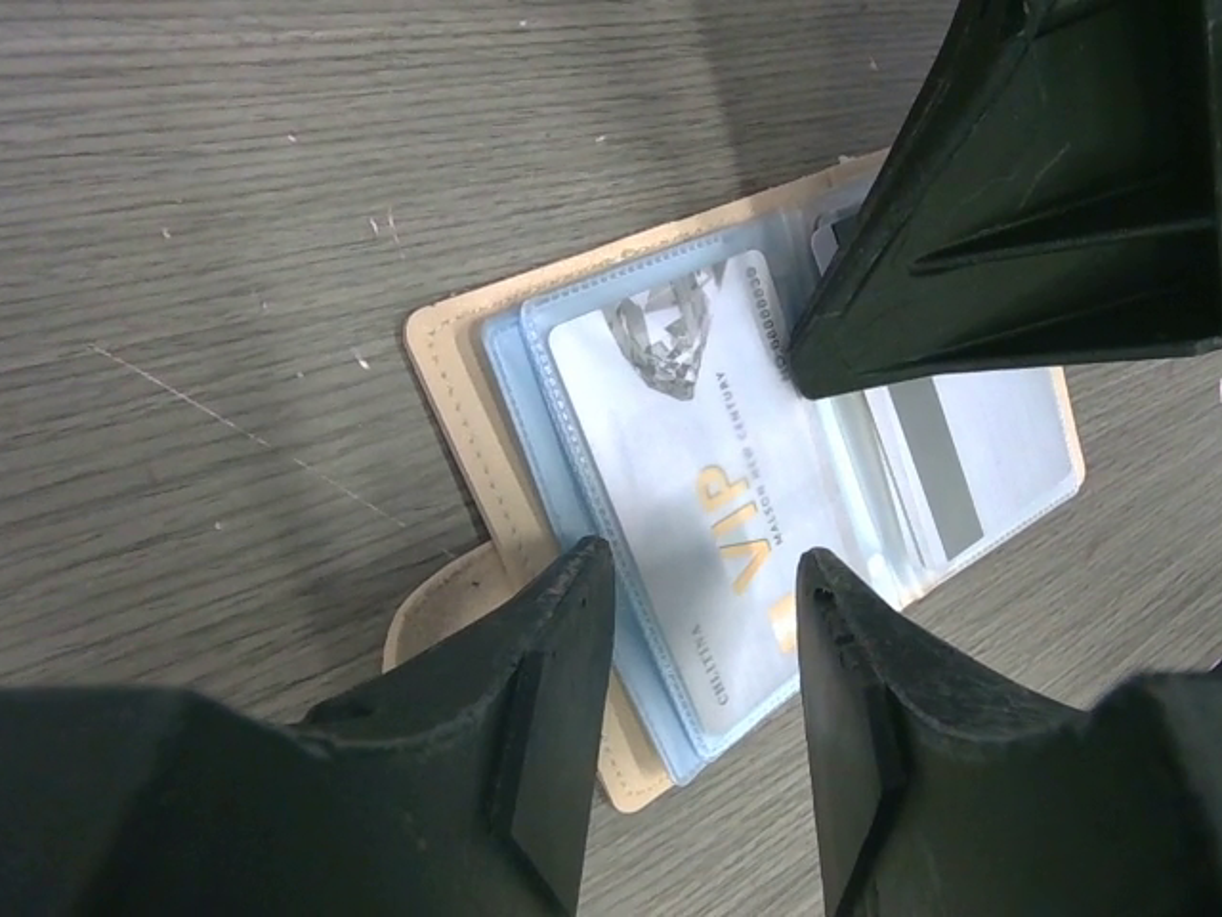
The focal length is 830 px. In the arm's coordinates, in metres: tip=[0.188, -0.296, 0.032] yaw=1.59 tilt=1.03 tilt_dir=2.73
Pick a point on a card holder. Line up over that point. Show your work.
Card holder: at (449, 411)
Where the gripper would land: (665, 557)
Offset right in the picture ≈ -0.040 m
Offset up in the picture ≈ 0.027 m
Picture right, in the arm's axes = (cos(yaw), sin(yaw)) = (cos(1.59), sin(1.59)) = (-0.019, 1.000)
Picture up, in the arm's axes = (-sin(yaw), cos(yaw)) = (-1.000, -0.019)
Move = offset right × picture right + offset up × picture up = -0.040 × (-0.019, 1.000) + 0.027 × (-1.000, -0.019) = (-0.026, -0.041) m
Goal = tip + move = (0.188, -0.296) + (-0.026, -0.041) = (0.162, -0.337) m
Distance to move = √((-0.026)² + (-0.041)²) = 0.049 m
Lined up to begin with (within 0.02 m)? 0.049 ≥ 0.02, so no
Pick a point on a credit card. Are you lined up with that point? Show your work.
Credit card: at (709, 497)
Where the gripper would land: (665, 557)
Offset right in the picture ≈ 0.009 m
Offset up in the picture ≈ 0.012 m
Picture right, in the arm's axes = (cos(yaw), sin(yaw)) = (cos(1.59), sin(1.59)) = (-0.019, 1.000)
Picture up, in the arm's axes = (-sin(yaw), cos(yaw)) = (-1.000, -0.019)
Move = offset right × picture right + offset up × picture up = 0.009 × (-0.019, 1.000) + 0.012 × (-1.000, -0.019) = (-0.012, 0.009) m
Goal = tip + move = (0.188, -0.296) + (-0.012, 0.009) = (0.176, -0.287) m
Distance to move = √((-0.012)² + 0.009²) = 0.015 m
Lined up (within 0.02 m)? 0.015 < 0.02, so yes
